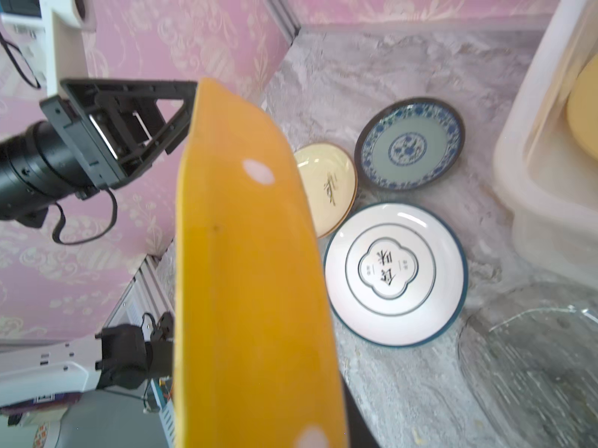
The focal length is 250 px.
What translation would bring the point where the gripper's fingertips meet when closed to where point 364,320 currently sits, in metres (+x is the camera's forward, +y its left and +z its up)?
(0.246, -0.091, -0.072)

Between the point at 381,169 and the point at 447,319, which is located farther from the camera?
the point at 381,169

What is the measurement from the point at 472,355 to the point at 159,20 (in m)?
0.76

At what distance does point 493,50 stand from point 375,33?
0.740 ft

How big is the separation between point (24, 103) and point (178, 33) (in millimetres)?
319

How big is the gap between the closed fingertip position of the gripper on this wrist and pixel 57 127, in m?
0.21

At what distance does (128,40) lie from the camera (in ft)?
1.61

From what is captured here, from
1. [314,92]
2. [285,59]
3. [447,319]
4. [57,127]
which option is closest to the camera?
[57,127]

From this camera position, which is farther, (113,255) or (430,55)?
(113,255)

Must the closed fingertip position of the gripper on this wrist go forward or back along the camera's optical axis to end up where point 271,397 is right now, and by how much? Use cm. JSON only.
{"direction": "back", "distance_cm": 3.9}

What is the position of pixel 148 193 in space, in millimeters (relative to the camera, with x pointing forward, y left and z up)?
(643, 394, 76)

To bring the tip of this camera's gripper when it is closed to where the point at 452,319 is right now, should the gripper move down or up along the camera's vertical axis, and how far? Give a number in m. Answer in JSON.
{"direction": "down", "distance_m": 0.050}

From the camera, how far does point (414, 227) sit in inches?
13.54

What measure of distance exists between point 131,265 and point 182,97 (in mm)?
677

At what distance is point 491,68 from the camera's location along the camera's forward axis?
365 millimetres

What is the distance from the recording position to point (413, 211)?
345 mm

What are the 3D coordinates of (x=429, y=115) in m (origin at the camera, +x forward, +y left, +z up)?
(0.386, -0.196, 0.154)

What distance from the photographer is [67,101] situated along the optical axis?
16.8 cm

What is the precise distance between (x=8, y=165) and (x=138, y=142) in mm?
97

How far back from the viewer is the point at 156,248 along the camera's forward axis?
724 mm

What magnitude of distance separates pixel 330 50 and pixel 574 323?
22.99 inches

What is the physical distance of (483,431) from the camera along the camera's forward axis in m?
0.26

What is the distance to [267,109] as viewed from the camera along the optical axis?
619 mm

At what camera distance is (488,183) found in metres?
0.32

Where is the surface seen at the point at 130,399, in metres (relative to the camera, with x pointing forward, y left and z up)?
(0.549, 0.371, -0.362)

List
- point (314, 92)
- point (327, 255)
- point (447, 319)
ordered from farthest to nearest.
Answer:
point (314, 92), point (327, 255), point (447, 319)

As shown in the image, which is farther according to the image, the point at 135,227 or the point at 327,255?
the point at 135,227
